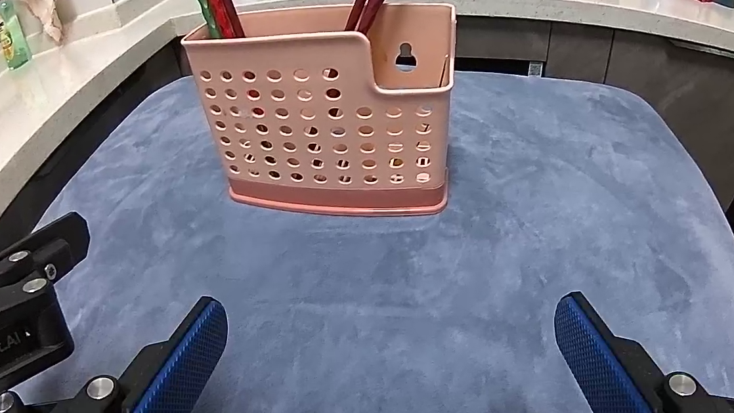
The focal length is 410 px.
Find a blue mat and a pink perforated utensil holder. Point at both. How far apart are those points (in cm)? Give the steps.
Blue mat: pixel (455, 272), depth ≈ 27.1 cm
Pink perforated utensil holder: pixel (334, 121), depth ≈ 26.3 cm
Difference in the image plane ≈ 12.9 cm
Depth difference = 27.1 - 26.3 = 0.8 cm
Total distance = √(difference in the image plane² + depth difference²) = √(12.9² + 0.8²) = 12.9 cm
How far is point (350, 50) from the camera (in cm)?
22.8
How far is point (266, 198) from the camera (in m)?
0.325
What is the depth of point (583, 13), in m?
0.569
